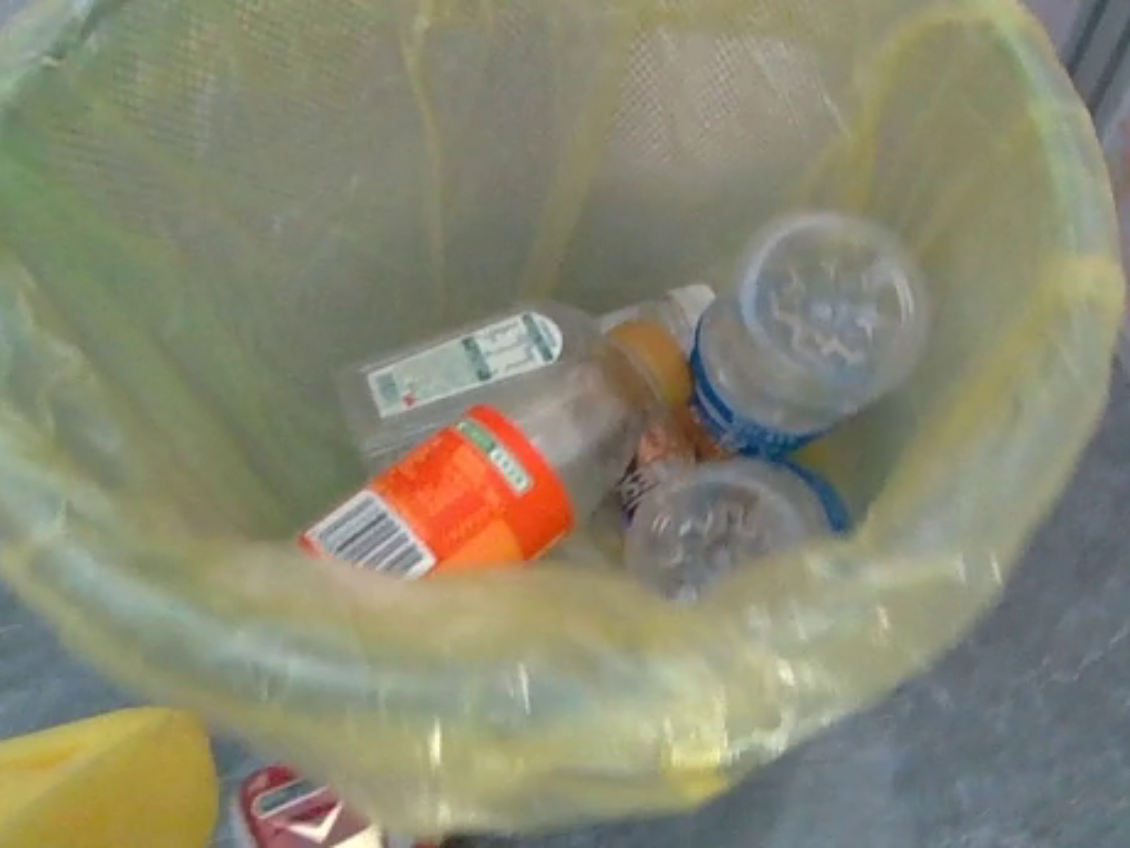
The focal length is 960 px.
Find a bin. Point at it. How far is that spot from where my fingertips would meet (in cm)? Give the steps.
Where the fingertips would meet: pixel (694, 756), depth ≈ 9.3 cm
Bin: pixel (143, 598), depth ≈ 15.7 cm
Forward = object depth - fingertip depth = 15.7 - 9.3 = 6.4 cm
Right of the fingertips ≈ -9.1 cm
Down from the fingertips ≈ -0.2 cm
Straight-line distance = sqrt(forward^2 + right^2 + down^2) = sqrt(6.4^2 + (-9.1)^2 + (-0.2)^2) = 11.1 cm
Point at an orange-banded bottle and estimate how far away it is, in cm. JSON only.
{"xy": [448, 505], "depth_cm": 30.5}
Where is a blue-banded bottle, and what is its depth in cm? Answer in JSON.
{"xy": [804, 330], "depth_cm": 29.8}
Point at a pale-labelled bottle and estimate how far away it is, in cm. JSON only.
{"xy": [460, 367], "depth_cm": 37.8}
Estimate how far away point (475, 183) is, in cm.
37.9
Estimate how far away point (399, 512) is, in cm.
30.2
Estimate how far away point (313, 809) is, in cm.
34.3
